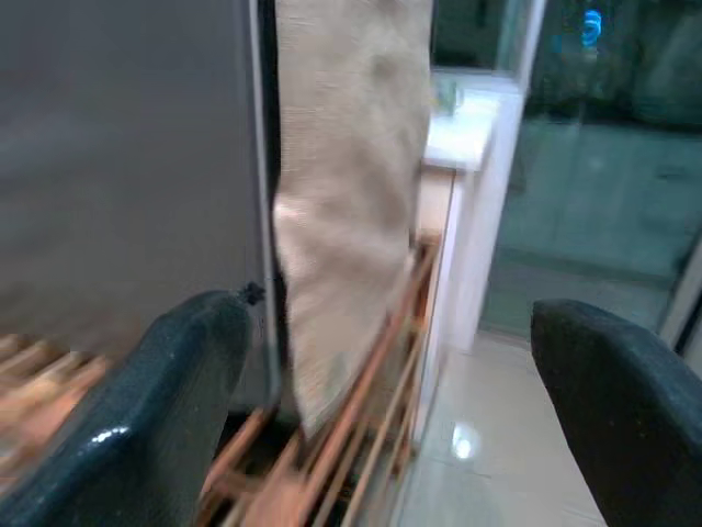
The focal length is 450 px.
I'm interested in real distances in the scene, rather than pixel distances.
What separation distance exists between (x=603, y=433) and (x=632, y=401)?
1.0 centimetres

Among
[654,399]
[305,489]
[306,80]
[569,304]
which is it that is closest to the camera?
[654,399]

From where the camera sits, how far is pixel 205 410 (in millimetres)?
74

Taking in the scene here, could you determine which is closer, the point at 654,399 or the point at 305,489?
the point at 654,399

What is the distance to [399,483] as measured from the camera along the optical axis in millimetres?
978

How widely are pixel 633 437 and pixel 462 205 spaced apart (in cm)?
71.9

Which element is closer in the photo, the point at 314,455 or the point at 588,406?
the point at 588,406

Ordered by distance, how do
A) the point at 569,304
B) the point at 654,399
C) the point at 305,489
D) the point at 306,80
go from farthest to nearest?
the point at 305,489 > the point at 306,80 > the point at 569,304 > the point at 654,399

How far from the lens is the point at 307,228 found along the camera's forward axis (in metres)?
0.26

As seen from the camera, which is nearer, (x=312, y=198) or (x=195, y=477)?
(x=195, y=477)

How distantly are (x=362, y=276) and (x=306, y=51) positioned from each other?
0.533 ft

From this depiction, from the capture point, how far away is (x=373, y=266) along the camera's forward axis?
0.34 metres

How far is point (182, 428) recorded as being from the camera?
0.216 feet

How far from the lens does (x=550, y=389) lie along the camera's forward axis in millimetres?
91

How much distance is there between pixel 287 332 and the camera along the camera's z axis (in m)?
0.30

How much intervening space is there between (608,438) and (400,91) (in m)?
0.29

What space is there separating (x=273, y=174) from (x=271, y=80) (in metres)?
0.05

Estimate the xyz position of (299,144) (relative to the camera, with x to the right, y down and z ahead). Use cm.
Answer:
(-2.9, -6.3, 23.9)

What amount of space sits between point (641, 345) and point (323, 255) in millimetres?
217

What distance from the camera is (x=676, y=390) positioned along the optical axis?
2.41 inches

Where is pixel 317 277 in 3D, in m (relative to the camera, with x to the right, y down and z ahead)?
(-0.023, 0.009, 0.278)

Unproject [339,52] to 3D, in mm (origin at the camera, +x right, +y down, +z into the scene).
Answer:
(-8, -109, 231)

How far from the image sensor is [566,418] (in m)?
0.09
